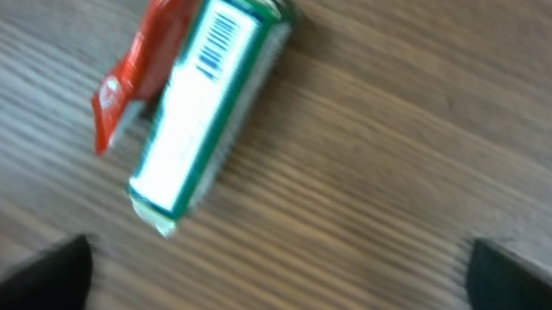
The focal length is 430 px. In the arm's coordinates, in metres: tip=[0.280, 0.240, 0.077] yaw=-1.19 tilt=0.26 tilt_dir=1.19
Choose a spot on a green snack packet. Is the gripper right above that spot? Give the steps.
Green snack packet: at (246, 19)
Going straight down, the gripper lands at: (319, 132)
Gap right in the image ~ -0.022 m
Gap up in the image ~ 0.048 m
Image right, in the arm's axes = (cos(yaw), sin(yaw)) = (cos(-1.19), sin(-1.19)) = (0.372, -0.928)
Image up, in the arm's axes = (-sin(yaw), cos(yaw)) = (0.928, 0.372)
Move = gap right * image right + gap up * image up = -0.022 * (0.372, -0.928) + 0.048 * (0.928, 0.372) = (0.036, 0.038) m
Target = tip + move = (0.280, 0.240) + (0.036, 0.038) = (0.316, 0.278) m
Length of the move = sqrt(0.036**2 + 0.038**2) = 0.052 m
Lined up (within 0.02 m)? 0.052 >= 0.02, so no
